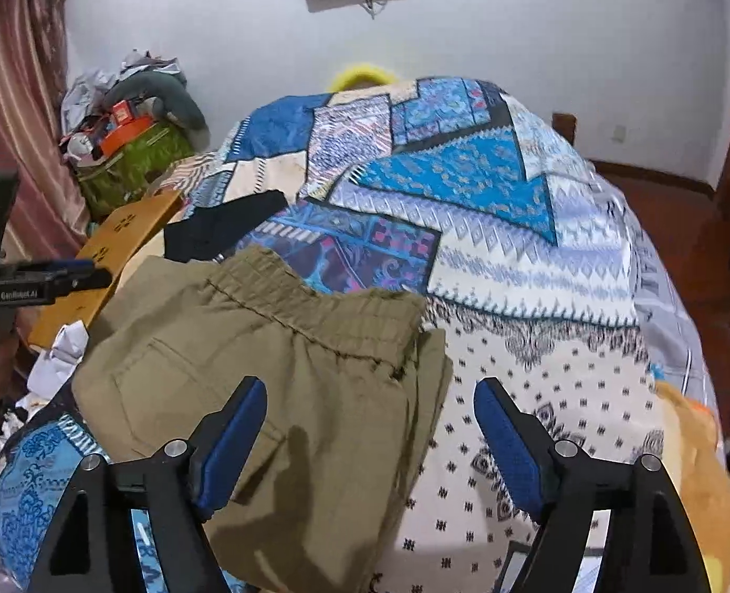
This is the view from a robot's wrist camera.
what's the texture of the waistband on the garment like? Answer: it's gathered and ruffled all along its length.
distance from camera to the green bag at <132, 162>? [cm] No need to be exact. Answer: 112 cm
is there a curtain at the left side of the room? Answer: yes, a pinkish curtain hangs at the left edge.
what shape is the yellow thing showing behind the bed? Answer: the part that shows is a curved arch.
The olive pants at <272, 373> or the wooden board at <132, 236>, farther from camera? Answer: the wooden board
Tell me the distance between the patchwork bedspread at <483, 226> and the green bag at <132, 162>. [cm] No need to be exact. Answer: 154 cm
